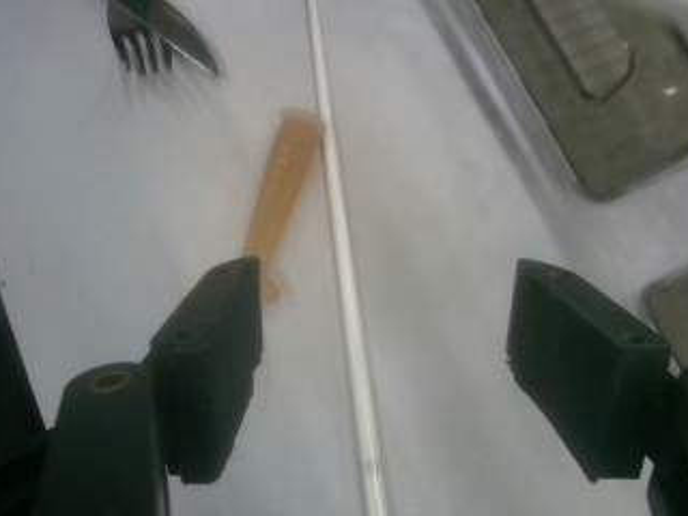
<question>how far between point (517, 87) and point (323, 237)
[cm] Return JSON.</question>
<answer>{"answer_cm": 11.8}</answer>
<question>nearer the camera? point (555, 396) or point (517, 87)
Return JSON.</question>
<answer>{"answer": "point (555, 396)"}</answer>
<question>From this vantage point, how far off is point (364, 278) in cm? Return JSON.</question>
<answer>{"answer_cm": 19.7}</answer>
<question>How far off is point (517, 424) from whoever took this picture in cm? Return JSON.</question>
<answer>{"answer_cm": 18.7}</answer>
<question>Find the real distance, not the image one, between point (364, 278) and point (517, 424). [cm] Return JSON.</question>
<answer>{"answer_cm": 8.5}</answer>
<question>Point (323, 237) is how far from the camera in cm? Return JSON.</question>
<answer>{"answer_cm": 19.9}</answer>
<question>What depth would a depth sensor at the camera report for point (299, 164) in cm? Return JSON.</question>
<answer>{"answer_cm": 19.0}</answer>
